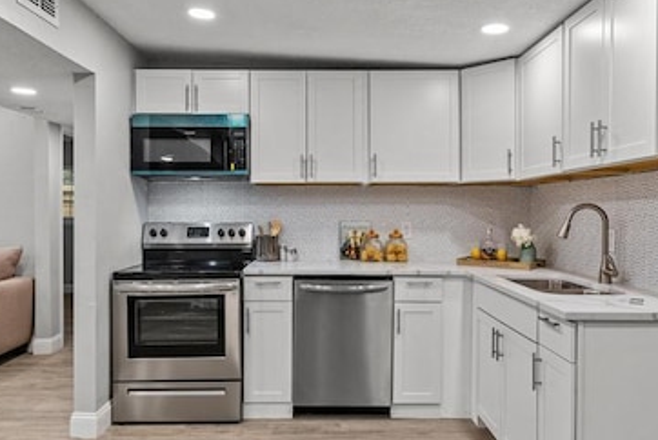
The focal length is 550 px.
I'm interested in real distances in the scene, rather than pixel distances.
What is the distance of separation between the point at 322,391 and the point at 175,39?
95.3 inches

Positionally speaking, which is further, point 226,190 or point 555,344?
point 226,190

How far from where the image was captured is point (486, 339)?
10.4ft

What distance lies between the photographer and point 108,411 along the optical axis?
3.29 m

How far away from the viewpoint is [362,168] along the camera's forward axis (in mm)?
3847

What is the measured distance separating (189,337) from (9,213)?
306 centimetres

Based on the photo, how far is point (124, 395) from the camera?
3.33 metres

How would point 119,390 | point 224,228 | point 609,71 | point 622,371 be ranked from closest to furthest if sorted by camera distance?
point 622,371
point 609,71
point 119,390
point 224,228

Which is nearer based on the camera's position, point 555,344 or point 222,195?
point 555,344

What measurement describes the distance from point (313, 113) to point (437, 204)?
115cm

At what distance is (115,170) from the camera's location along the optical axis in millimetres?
3460

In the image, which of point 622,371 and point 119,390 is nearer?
point 622,371

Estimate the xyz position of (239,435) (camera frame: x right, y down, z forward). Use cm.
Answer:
(-53, 127, 320)

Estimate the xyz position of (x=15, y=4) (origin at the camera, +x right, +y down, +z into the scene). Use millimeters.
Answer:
(-1349, -922, 2415)

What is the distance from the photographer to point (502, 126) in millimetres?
3704

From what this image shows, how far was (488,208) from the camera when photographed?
418 cm

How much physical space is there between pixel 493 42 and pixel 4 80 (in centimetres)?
304

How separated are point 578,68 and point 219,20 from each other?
1951 mm

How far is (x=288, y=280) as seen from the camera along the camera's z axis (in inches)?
137

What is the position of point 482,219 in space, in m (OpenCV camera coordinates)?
(1.15, 0.00, 4.18)

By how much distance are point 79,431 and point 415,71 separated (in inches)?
123

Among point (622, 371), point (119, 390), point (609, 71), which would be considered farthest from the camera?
point (119, 390)

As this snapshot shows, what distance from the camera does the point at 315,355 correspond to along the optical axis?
3.48 metres
